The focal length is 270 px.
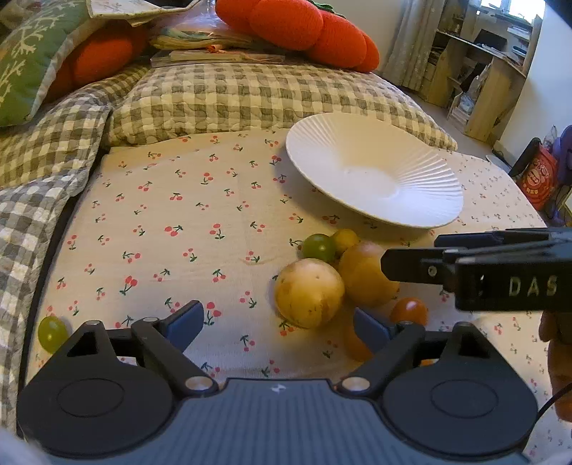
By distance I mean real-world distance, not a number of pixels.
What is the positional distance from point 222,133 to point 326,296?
269mm

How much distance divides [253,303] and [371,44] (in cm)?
56.0

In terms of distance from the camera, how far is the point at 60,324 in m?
0.15

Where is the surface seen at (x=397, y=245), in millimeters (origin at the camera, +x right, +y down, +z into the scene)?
(119, 1, 248)

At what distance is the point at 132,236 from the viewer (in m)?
0.23

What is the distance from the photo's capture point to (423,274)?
122mm

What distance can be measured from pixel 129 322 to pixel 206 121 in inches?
10.67

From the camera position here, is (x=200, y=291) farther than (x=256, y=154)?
No

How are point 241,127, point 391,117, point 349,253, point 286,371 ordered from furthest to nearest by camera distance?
point 391,117, point 241,127, point 349,253, point 286,371

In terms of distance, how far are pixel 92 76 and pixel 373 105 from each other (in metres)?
0.51

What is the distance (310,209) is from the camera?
10.50 inches

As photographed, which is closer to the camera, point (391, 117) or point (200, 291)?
point (200, 291)

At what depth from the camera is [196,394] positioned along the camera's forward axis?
5.5 cm

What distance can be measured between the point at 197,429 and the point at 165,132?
1.176 ft

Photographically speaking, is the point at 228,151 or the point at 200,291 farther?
the point at 228,151

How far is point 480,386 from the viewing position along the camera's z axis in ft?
0.15

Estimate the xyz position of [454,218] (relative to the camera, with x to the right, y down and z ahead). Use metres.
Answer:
(0.173, -0.027, 0.220)

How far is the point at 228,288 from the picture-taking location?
205mm

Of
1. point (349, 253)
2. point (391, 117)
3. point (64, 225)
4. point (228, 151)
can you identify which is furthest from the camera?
point (391, 117)

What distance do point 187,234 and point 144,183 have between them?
9.7 cm

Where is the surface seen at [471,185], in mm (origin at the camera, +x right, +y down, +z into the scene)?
(330, -102, 360)

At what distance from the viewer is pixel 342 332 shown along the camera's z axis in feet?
0.62

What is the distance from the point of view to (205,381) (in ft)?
0.20
